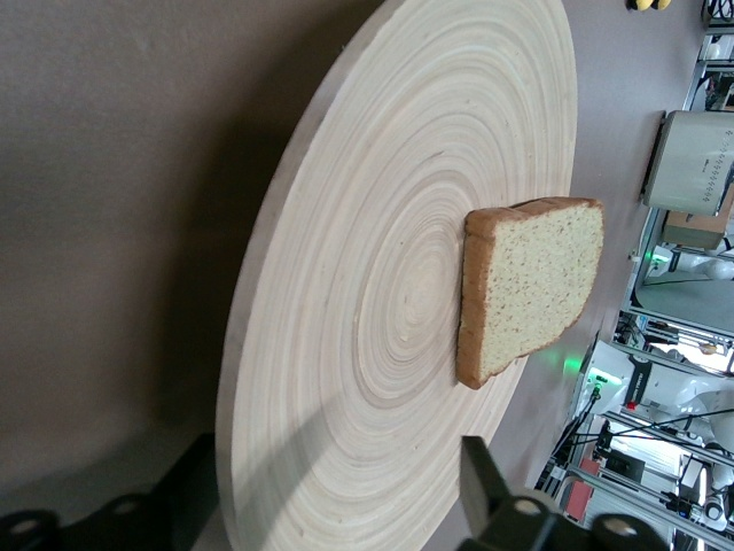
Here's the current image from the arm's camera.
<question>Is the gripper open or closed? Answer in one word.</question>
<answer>Open</answer>
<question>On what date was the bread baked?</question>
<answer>Can't tell from the photo</answer>
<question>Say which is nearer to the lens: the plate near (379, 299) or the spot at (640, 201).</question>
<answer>The plate near (379, 299).</answer>
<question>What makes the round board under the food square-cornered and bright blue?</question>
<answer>The board is actually round and pale wood-coloured, not square-cornered or blue.</answer>
